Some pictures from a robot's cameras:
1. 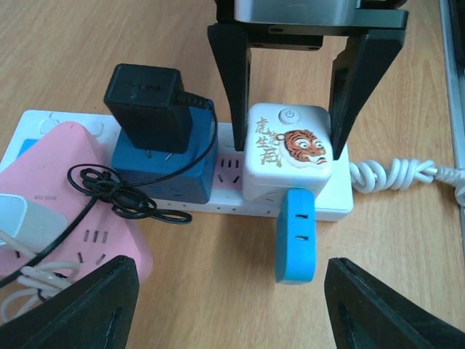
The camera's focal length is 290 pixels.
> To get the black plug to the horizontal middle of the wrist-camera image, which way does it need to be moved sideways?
Right
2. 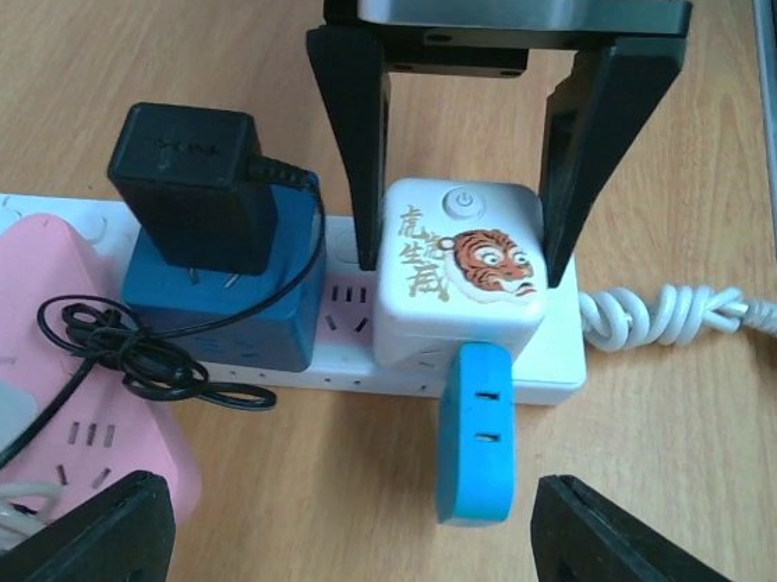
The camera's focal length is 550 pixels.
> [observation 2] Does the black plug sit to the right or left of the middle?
Left
